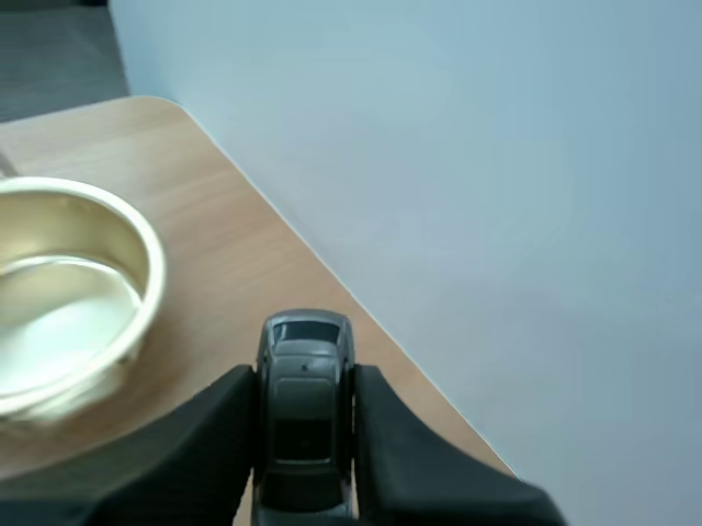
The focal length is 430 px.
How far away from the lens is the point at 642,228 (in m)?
0.178

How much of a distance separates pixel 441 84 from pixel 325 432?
0.182 metres

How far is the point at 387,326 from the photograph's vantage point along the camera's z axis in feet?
1.191

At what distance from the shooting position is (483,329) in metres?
0.278

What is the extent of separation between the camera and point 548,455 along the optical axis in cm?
28.6

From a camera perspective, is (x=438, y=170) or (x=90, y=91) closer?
(x=438, y=170)

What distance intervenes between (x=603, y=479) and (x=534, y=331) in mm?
105

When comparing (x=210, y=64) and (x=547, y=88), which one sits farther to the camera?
(x=210, y=64)

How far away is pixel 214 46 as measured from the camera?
36.3 cm

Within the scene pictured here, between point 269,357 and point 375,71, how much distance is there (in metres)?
0.194

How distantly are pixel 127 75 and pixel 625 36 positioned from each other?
1.918ft

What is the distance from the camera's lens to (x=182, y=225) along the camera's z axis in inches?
15.04

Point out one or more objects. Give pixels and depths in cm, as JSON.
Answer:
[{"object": "car", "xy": [305, 407], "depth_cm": 10.4}]

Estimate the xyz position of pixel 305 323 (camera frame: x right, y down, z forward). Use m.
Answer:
(-0.013, 0.016, 0.118)

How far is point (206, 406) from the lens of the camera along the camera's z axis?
0.089 metres

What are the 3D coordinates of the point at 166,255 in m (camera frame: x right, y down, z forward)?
(-0.159, -0.010, 0.360)

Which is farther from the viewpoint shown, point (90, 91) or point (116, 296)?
point (90, 91)

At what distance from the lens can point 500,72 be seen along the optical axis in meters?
0.191
